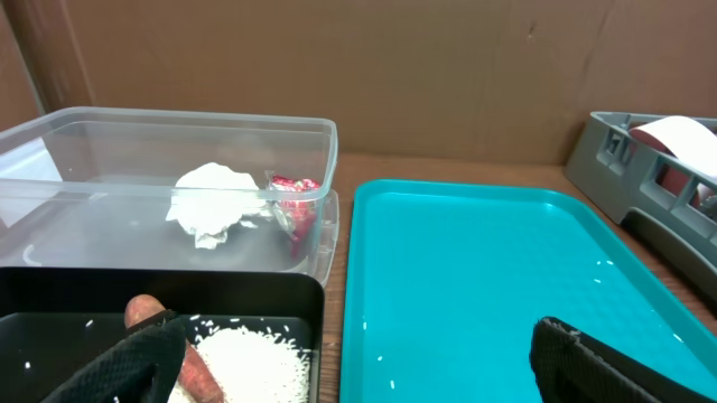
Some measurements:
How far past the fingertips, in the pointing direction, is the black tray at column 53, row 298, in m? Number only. 0.152
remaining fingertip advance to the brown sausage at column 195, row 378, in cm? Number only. 8.6
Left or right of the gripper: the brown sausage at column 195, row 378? left
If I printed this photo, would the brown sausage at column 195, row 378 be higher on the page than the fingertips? no
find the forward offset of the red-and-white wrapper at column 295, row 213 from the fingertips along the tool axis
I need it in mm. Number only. 191
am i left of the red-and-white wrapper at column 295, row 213 no
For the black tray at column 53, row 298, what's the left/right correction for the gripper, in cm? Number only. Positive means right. -24.4
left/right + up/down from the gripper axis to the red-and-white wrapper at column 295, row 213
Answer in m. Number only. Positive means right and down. (-0.053, 0.066)
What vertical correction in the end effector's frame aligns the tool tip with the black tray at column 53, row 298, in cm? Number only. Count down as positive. 12.2
